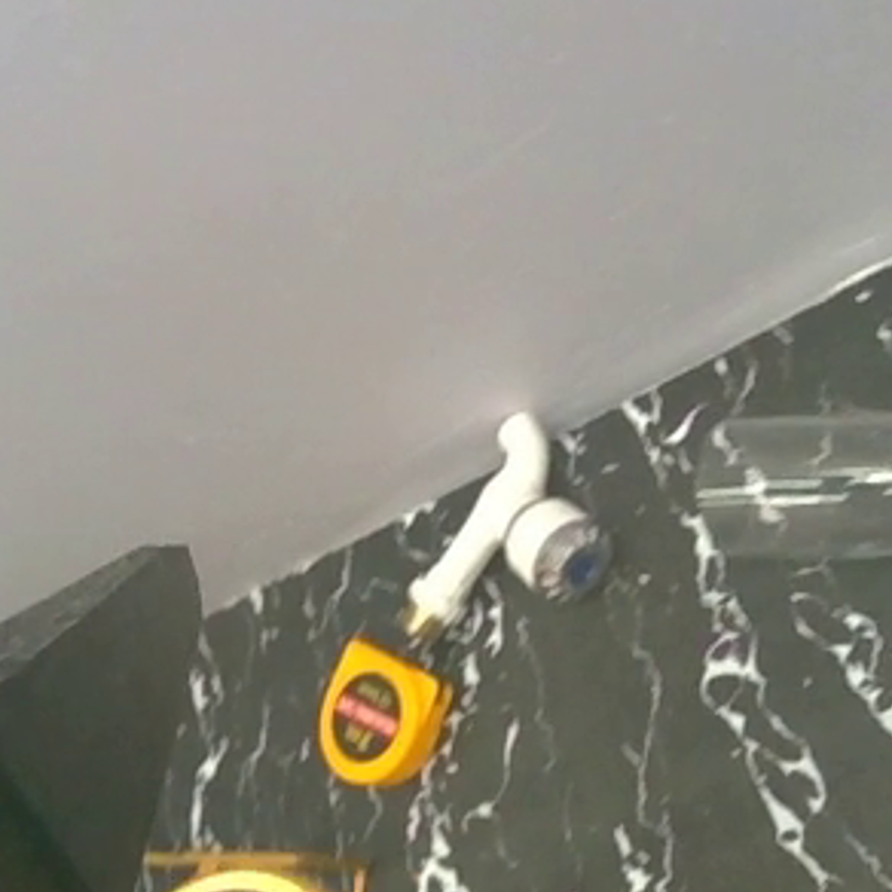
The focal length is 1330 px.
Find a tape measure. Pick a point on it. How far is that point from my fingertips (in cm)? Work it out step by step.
Where the fingertips would meet: pixel (559, 571), depth ≈ 14.9 cm
Tape measure: pixel (389, 701), depth ≈ 58.7 cm
Forward = object depth − fingertip depth = 58.7 − 14.9 = 43.8 cm
Right of the fingertips ≈ -8.1 cm
Down from the fingertips ≈ 11.4 cm
Distance = √(forward² + right² + down²) = √(43.8² + (-8.1)² + 11.4²) = 46.0 cm
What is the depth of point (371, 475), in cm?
61.9
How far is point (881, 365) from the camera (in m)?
0.534
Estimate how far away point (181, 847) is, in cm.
65.0
